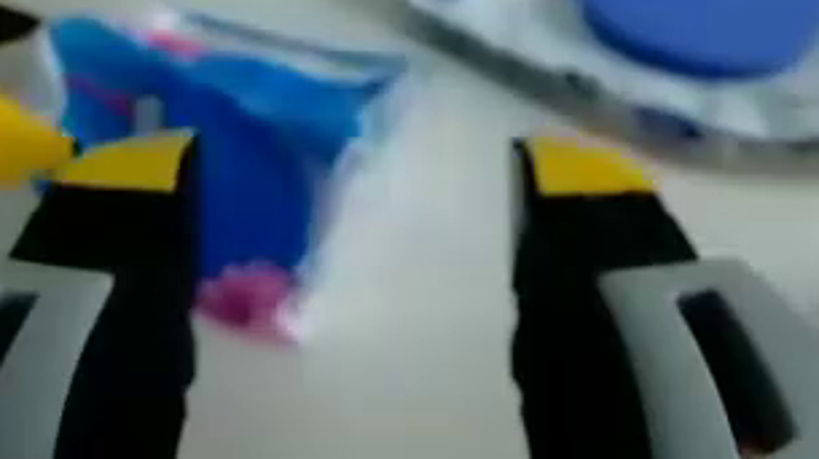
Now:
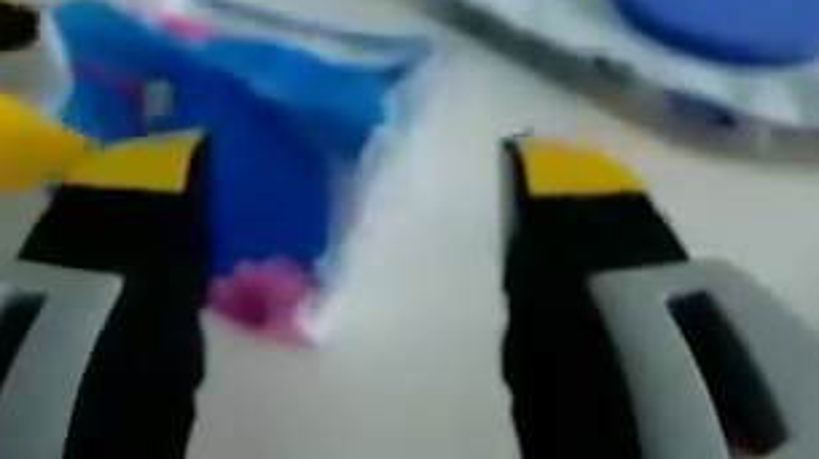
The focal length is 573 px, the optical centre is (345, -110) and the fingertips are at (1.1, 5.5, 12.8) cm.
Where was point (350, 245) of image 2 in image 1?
[328, 250]
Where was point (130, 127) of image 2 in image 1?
[119, 133]
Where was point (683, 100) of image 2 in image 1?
[651, 114]
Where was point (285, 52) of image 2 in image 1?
[271, 68]
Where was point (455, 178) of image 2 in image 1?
[431, 188]
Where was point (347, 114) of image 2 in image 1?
[325, 127]
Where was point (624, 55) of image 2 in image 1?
[594, 71]
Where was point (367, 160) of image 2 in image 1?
[342, 170]
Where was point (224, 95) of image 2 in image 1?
[212, 111]
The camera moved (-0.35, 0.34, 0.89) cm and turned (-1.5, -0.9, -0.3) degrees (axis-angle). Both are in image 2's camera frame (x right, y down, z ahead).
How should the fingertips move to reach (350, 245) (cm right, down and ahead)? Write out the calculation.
Match in image 1: (328, 250)
Lens distortion: too large to triangulate
Depth ≈ 13.6 cm
Right of the camera ≈ 0.1 cm
Down from the camera ≈ 9.8 cm
From the fingertips = (right, down, depth) - fingertips = (0.1, 9.8, 13.6) - (1.1, 5.5, 12.8) = (-1.0, 4.3, 0.8) cm
Between the fingers? no
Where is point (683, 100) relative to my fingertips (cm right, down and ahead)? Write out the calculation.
Match in image 1: (651, 114)
Lens distortion: too large to triangulate
Depth ≈ 13.6 cm
Right of the camera ≈ 9.7 cm
Down from the camera ≈ 6.1 cm
From the fingertips = (right, down, depth) - fingertips = (9.7, 6.1, 13.6) - (1.1, 5.5, 12.8) = (8.6, 0.6, 0.8) cm
Between the fingers? no
